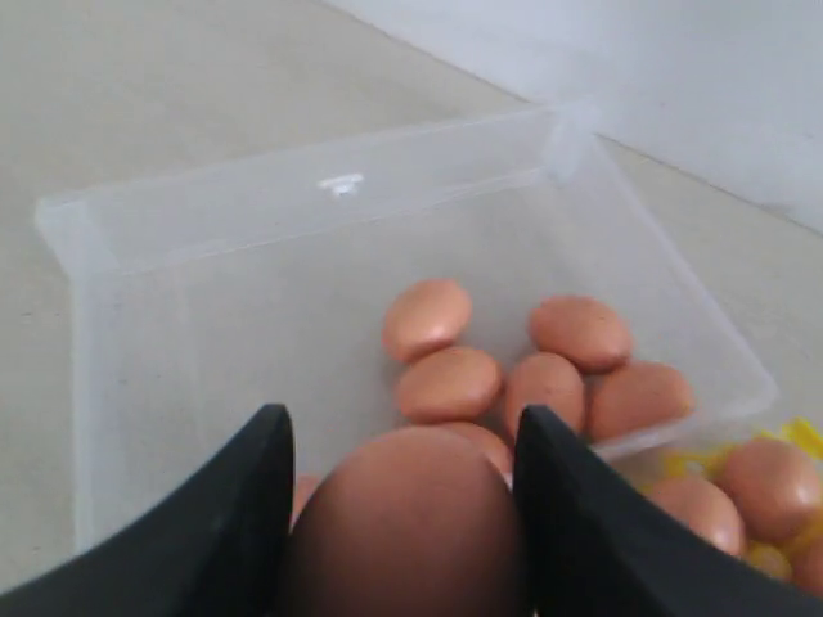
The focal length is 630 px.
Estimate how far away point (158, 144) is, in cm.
49.2
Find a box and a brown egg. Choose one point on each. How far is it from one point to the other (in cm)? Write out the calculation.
Box: pixel (235, 286), depth ≈ 40.9 cm
Brown egg: pixel (427, 318), depth ≈ 35.1 cm
Difference across the image ≈ 12.3 cm
Depth difference = 40.9 - 35.1 = 5.8 cm
Straight-line distance = sqrt(difference across the image^2 + depth difference^2) = sqrt(12.3^2 + 5.8^2) = 13.6 cm
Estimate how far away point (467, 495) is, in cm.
9.8
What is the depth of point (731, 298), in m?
0.416
